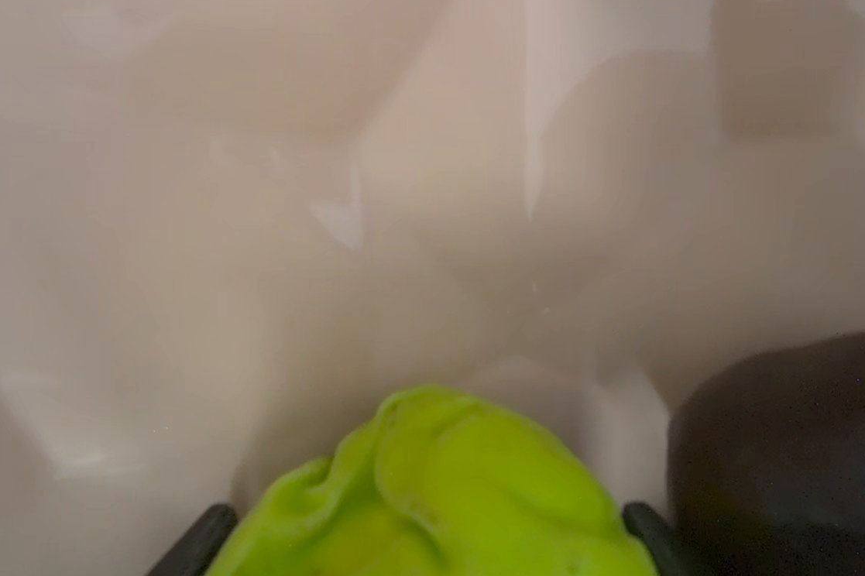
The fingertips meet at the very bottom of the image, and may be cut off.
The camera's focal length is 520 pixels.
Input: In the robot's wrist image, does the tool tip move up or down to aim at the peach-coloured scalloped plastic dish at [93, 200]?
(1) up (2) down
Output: 1
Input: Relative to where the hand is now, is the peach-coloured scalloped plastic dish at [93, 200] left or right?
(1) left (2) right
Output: 1
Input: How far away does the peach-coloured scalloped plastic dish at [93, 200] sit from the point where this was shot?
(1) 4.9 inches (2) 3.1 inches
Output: 2
